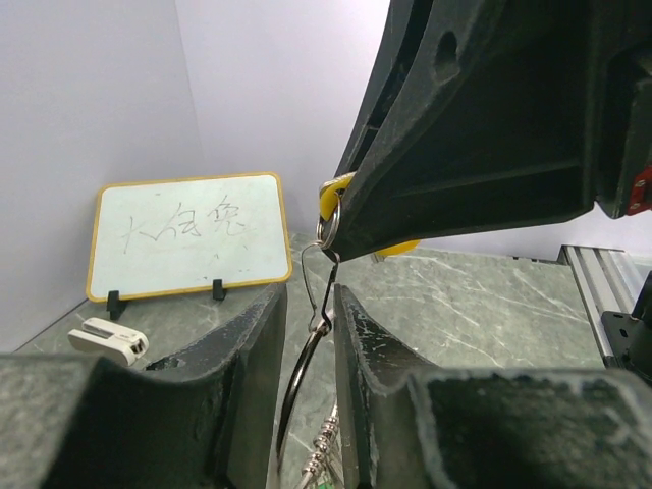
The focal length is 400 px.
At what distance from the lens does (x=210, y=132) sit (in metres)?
0.818

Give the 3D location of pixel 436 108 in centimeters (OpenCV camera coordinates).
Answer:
(2.3, -2.9, 8.3)

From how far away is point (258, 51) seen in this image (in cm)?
70.8

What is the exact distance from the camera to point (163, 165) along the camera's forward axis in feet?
2.486

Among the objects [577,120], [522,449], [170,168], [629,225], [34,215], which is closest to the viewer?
[522,449]

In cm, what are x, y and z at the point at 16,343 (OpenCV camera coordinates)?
(-43.4, 13.6, 55.6)

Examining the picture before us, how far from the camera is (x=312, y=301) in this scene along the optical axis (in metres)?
0.555

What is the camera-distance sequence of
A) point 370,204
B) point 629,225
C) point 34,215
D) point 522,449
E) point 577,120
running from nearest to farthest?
point 522,449, point 577,120, point 370,204, point 34,215, point 629,225

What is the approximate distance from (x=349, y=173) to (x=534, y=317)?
50.9cm

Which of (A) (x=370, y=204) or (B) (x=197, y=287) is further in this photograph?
(B) (x=197, y=287)

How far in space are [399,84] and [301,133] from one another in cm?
67.8

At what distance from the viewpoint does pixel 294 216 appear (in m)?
0.845

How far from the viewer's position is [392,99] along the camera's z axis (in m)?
0.105

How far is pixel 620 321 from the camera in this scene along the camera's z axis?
50.3 cm

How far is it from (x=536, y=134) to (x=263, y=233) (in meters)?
0.565

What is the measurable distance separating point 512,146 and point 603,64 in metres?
0.029

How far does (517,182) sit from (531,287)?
0.547m

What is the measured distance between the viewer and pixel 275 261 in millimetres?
621

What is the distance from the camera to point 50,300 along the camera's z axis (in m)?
0.596

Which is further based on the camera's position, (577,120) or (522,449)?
(577,120)

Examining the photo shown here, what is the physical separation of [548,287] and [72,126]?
74.5 centimetres

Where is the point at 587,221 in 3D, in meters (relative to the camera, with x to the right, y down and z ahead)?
(0.439, -0.043, 0.661)

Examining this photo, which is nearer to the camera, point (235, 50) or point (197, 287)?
point (197, 287)
